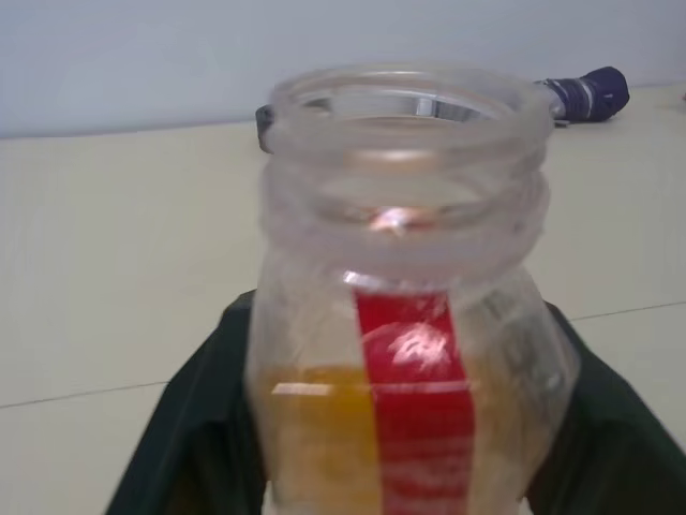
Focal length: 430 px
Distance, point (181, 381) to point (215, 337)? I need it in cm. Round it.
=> 1 centimeter
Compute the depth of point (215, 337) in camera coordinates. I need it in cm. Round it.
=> 7 centimeters
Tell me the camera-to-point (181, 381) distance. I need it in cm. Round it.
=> 7 centimeters
